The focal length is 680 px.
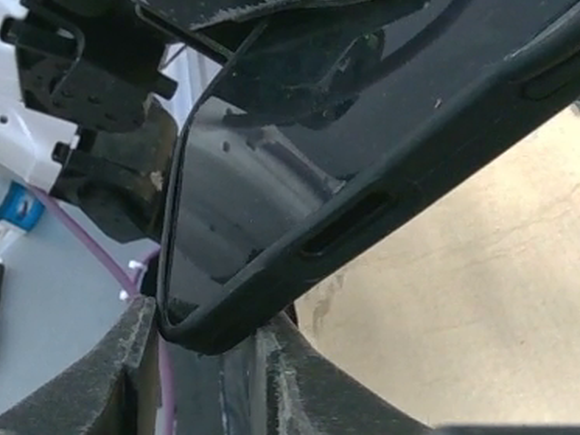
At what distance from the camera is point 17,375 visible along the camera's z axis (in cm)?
66.5

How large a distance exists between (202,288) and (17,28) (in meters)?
0.217

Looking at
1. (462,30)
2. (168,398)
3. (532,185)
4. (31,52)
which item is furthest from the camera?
(168,398)

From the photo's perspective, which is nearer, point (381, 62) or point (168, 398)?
point (381, 62)

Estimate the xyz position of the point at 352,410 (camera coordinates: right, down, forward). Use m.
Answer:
(0.008, 0.024, 0.085)

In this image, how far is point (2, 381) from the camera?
68.4 centimetres

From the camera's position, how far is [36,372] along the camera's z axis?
0.636 metres

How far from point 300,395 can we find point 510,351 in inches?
10.13

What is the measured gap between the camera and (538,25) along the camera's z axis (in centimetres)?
8.5

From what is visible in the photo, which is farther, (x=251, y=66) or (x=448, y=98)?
(x=251, y=66)

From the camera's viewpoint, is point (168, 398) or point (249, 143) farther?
point (168, 398)

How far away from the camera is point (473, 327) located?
13.50 inches

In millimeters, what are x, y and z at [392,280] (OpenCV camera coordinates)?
(57, 36, 393)

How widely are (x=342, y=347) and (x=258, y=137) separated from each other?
280 mm

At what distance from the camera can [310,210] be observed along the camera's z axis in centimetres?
10.8

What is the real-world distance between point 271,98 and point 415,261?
0.869 feet

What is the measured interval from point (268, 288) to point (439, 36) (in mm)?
48

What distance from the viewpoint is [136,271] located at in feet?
1.934

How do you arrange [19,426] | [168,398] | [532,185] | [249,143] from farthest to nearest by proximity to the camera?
[168,398] > [532,185] > [249,143] > [19,426]

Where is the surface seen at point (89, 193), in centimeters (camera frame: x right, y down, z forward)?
(-12.8, -1.5, 41.7)

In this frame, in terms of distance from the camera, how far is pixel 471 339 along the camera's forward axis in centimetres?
34.1

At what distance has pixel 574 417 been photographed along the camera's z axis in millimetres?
291

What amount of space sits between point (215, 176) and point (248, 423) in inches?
11.74
